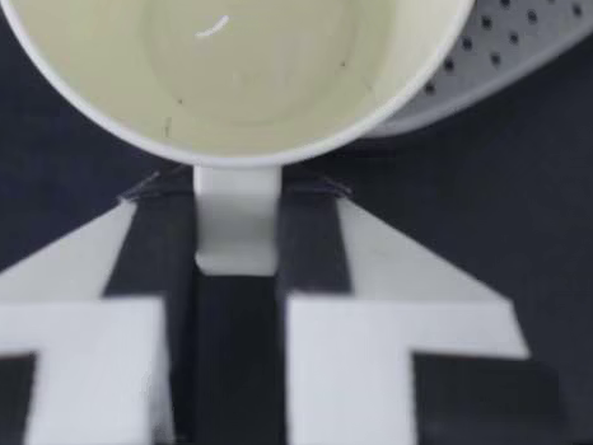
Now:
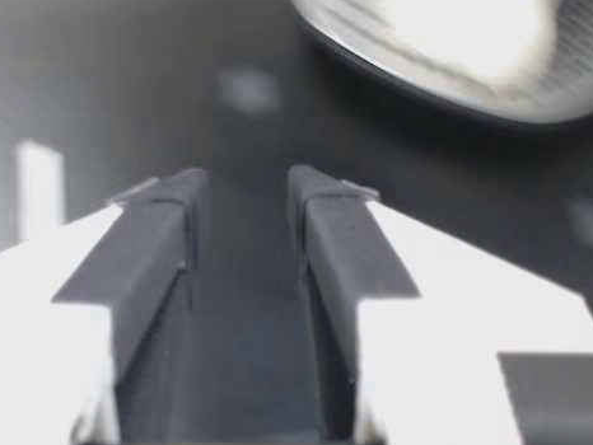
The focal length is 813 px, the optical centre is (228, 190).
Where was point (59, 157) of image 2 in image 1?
out of view
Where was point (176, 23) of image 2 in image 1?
out of view
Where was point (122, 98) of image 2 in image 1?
out of view
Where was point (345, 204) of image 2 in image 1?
on the gripper
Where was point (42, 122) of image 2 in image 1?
out of view
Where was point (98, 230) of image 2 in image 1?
on the gripper
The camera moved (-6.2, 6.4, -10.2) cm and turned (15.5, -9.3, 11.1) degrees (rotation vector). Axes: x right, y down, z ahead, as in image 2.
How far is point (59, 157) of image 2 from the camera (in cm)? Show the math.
In image 1: out of view, so can't triangulate
Depth ≈ 40.5 cm
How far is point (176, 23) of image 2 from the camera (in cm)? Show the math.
In image 1: out of view, so can't triangulate
Depth ≈ 41.9 cm
